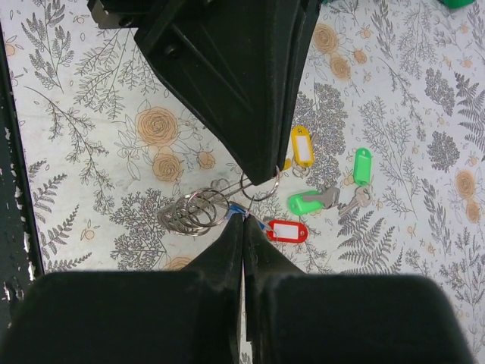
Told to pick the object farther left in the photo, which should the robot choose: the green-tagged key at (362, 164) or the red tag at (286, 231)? the red tag
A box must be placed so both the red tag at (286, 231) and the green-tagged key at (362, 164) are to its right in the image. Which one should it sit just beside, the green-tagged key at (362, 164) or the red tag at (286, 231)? the red tag
